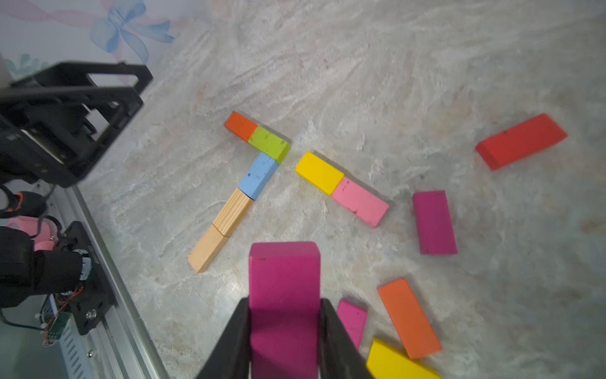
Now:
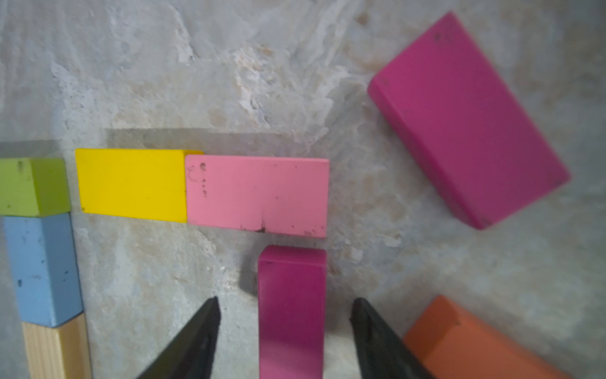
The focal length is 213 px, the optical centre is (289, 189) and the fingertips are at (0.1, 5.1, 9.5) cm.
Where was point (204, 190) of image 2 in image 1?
[343, 189]
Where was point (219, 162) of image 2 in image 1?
[354, 184]
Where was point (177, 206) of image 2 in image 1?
[330, 188]
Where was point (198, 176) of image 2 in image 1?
[344, 184]
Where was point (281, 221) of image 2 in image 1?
[362, 213]
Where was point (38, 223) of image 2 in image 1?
[274, 161]
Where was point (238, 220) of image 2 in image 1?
[348, 204]
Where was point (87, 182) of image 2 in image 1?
[303, 162]
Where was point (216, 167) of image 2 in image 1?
[352, 185]
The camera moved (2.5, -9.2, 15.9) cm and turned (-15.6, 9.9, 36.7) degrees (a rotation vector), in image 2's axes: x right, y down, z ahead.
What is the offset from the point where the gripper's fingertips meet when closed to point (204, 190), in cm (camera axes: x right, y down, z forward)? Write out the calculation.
In image 1: (343, 189)
Lens distortion: small
Corrected for the turn = (343, 189) rotated by (15.6, -9.9, -36.7) degrees = (280, 112)
Parallax in y = 112 - 190 = -78 px
Pixels from centre = 112 - 189 = -77 px
Depth = (focal length · move down - pixels from centre · move ahead) / parallax = (213 · (-9.2) - (-77) · 15.9) / (-78) = (-1959.6 - (-1224.3)) / (-78) = -735.3 / (-78) = 9.4 cm
Right of the camera = (x - centre x) · depth / focal length = (204 - 289) · 9.4 / 213 = -3.8 cm
Down from the camera = (y - centre y) · depth / focal length = (190 - 189) · 9.4 / 213 = 0.0 cm
From the fingertips = (right, down, depth) - fingertips = (-3.8, 0.0, 9.4) - (0.1, 5.1, 9.5) = (-3.9, -5.1, -0.1) cm
Between the fingers? no
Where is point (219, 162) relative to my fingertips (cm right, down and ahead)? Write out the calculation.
In image 1: (354, 184)
Lens distortion: small
Corrected for the turn = (354, 184) rotated by (15.6, -9.9, -36.7) degrees = (286, 101)
Parallax in x = 286 - 219 = 67 px
Pixels from centre = 286 - 289 = -3 px
Depth = (focal length · move right - pixels from centre · move ahead) / parallax = (213 · 2.5 - (-3) · 15.9) / 67 = (532.5 - (-47.7)) / 67 = 580.2 / 67 = 8.7 cm
Right of the camera = (x - centre x) · depth / focal length = (219 - 289) · 8.7 / 213 = -2.9 cm
Down from the camera = (y - centre y) · depth / focal length = (162 - 189) · 8.7 / 213 = -1.1 cm
From the fingertips = (right, down, depth) - fingertips = (-2.9, -1.1, 8.7) - (0.1, 5.1, 9.5) = (-3.0, -6.2, -0.8) cm
Between the fingers? no
